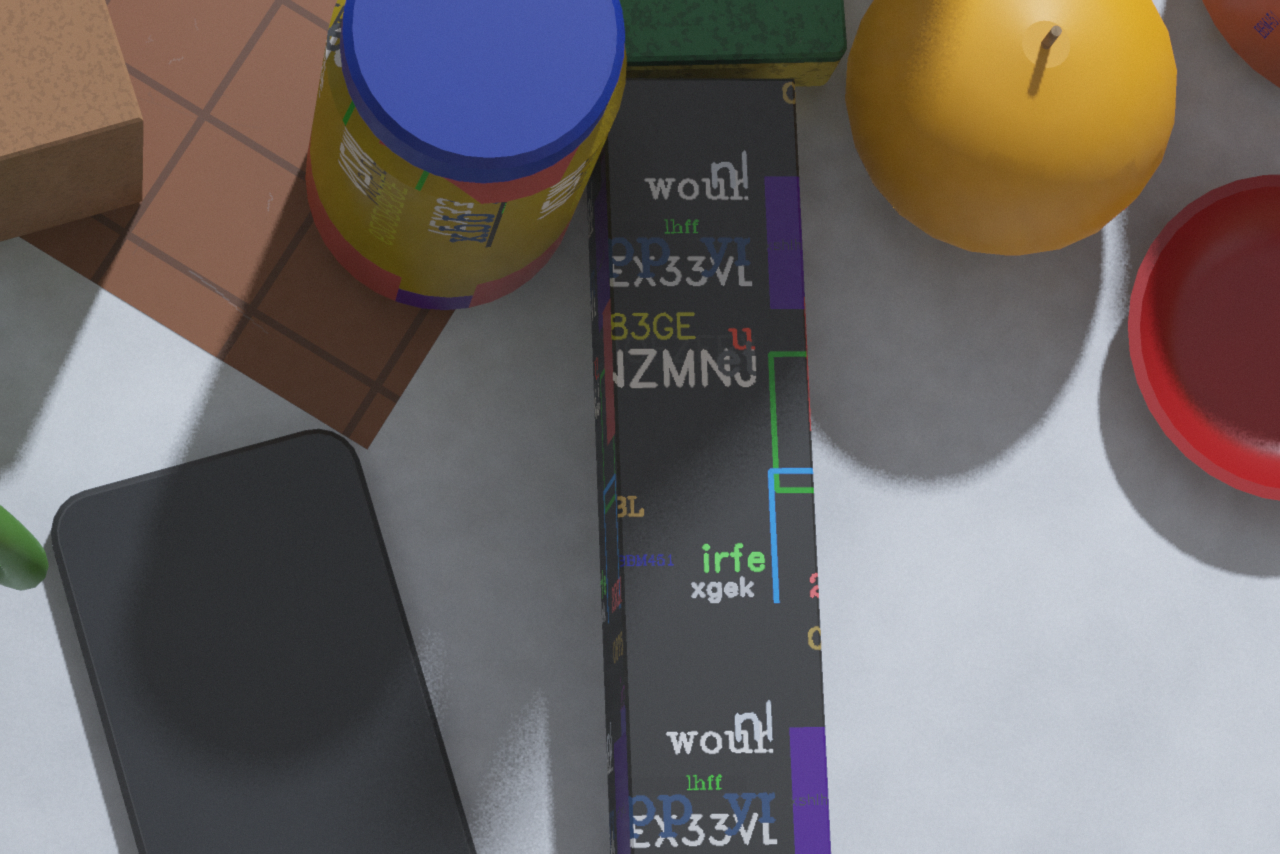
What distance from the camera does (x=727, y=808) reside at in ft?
2.860

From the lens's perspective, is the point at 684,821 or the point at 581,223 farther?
the point at 581,223

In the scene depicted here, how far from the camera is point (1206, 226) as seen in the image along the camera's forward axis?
3.101 feet

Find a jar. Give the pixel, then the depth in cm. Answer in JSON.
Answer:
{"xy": [459, 139], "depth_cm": 80.8}

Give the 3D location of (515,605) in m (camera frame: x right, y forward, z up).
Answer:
(-0.030, 0.914, -0.043)

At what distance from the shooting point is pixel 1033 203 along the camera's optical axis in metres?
0.892

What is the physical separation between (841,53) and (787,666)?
15.3 centimetres

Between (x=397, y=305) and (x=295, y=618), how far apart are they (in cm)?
8.2

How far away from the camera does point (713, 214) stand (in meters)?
0.901

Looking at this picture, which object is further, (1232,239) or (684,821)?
(1232,239)

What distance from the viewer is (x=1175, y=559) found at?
3.077 feet

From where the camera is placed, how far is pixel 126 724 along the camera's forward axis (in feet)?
2.913

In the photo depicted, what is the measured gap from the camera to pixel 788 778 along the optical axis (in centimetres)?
87.5

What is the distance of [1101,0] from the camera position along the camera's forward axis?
2.923ft

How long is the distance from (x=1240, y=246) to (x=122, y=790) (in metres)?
0.306

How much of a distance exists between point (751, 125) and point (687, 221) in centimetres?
2.9

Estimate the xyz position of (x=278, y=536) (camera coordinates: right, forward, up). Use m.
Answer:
(-0.085, 0.902, -0.026)
